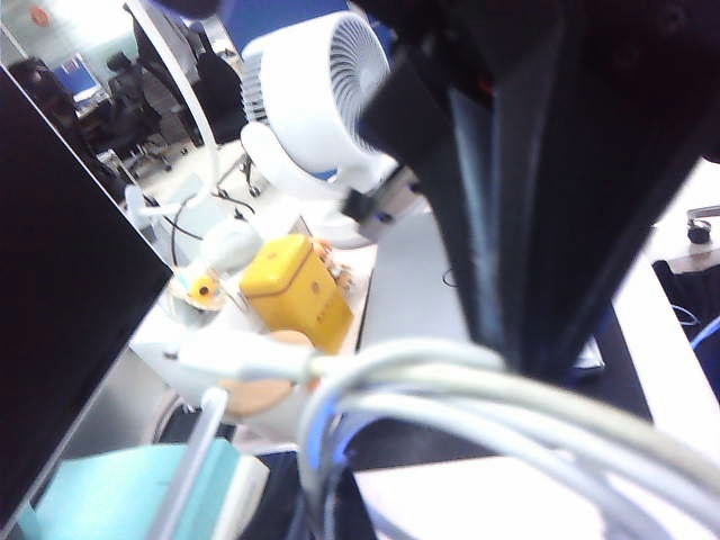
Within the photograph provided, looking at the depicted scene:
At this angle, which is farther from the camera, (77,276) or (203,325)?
(203,325)

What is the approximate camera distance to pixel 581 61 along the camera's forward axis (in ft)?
0.273

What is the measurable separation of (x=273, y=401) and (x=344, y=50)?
1.478 feet

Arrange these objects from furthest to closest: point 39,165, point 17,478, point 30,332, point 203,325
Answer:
1. point 203,325
2. point 39,165
3. point 30,332
4. point 17,478

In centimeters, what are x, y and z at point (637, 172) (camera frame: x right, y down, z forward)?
(4.4, -1.6, 8.4)

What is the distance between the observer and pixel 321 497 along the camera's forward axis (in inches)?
3.48

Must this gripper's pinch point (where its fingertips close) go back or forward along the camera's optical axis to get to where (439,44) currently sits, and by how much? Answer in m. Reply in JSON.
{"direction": "forward", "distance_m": 0.026}

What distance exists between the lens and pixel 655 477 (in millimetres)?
62

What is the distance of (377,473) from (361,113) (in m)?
0.382

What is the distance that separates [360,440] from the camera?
477 millimetres

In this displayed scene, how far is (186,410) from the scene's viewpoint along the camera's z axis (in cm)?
62.4

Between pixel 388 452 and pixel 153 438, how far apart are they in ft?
1.043

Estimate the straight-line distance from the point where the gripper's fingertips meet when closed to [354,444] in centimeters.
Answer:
40.2

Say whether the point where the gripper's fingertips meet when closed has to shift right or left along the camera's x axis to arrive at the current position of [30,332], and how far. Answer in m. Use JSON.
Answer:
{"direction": "left", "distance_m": 0.226}

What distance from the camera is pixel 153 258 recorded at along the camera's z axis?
48.7 cm

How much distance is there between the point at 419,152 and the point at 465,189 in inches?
1.09

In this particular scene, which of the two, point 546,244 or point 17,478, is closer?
point 546,244

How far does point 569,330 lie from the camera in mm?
76

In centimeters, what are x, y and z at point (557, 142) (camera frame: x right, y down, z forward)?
(2.9, -2.0, 8.0)

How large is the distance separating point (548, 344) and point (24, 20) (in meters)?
5.648

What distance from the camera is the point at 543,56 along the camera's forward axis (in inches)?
3.17

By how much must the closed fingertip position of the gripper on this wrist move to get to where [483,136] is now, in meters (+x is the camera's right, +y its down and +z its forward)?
(0.030, -0.063, 0.000)

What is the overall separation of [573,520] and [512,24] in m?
0.360

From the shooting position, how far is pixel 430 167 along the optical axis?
108 millimetres

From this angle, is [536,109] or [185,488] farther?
[185,488]

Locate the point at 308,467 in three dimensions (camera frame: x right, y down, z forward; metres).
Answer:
(-0.010, 0.033, 0.087)

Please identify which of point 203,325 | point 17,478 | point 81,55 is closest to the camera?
point 17,478
